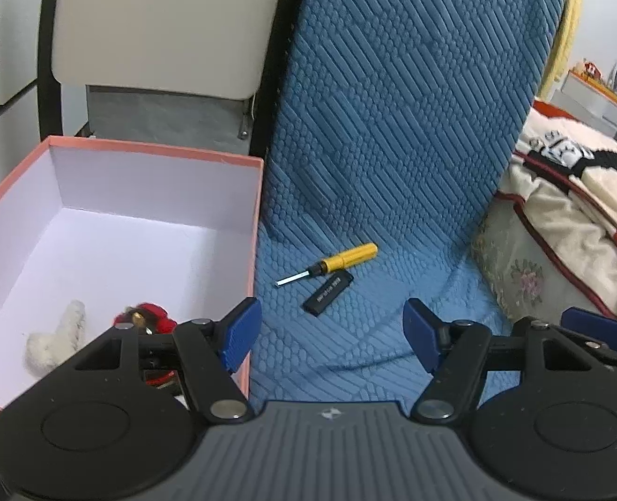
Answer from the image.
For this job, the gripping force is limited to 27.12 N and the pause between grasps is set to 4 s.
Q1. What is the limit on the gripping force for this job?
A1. The gripping force is limited to 27.12 N.

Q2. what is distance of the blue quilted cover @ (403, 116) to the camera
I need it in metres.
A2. 0.431 m

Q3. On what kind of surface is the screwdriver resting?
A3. A blue quilted cloth.

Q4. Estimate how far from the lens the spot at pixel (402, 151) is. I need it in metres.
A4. 0.462 m

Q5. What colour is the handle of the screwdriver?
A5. The handle of the screwdriver is yellow.

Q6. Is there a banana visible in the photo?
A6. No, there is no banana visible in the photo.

